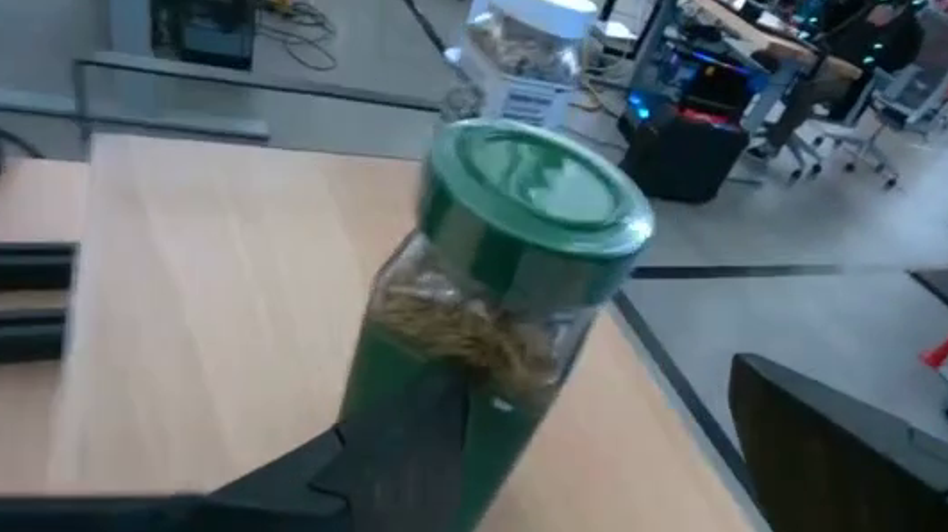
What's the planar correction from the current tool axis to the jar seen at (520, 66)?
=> 0.8 inches left, 2.2 inches up
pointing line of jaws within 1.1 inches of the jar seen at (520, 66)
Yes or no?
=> no
